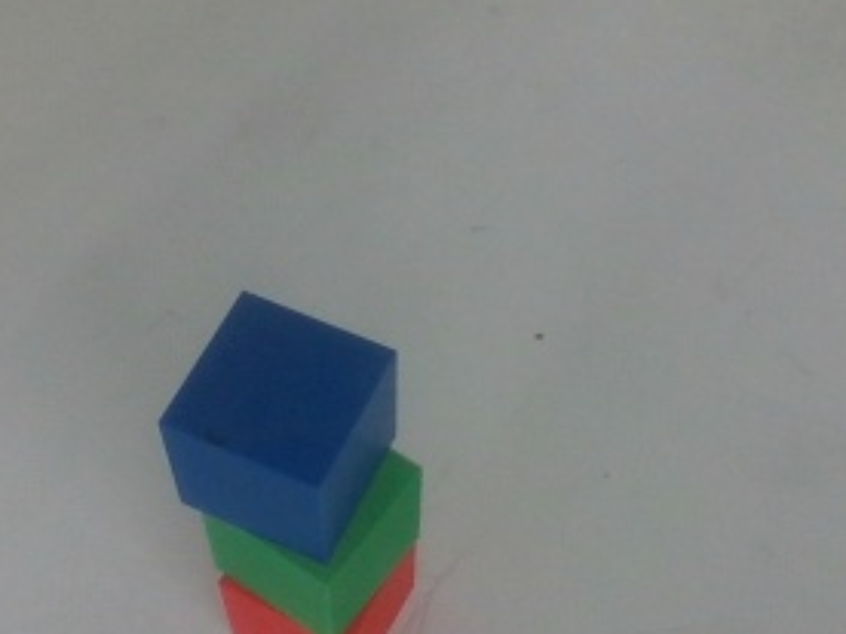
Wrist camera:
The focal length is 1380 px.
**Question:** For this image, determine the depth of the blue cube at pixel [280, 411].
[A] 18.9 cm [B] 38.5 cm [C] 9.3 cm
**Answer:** B

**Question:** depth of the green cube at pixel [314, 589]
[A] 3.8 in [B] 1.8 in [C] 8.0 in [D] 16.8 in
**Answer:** D

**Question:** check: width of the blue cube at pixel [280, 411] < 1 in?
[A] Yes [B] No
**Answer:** B

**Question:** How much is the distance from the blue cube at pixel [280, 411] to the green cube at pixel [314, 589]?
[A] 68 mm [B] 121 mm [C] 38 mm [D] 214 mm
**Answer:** A

